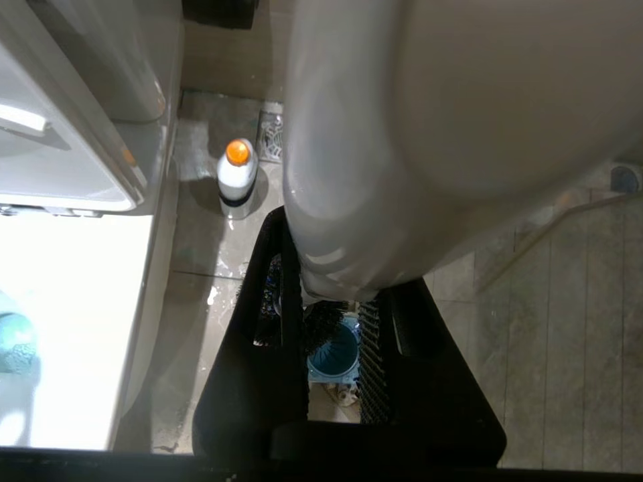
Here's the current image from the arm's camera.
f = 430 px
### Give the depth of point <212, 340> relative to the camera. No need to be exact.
80 cm

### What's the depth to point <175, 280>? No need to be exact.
81 cm

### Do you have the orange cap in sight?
yes

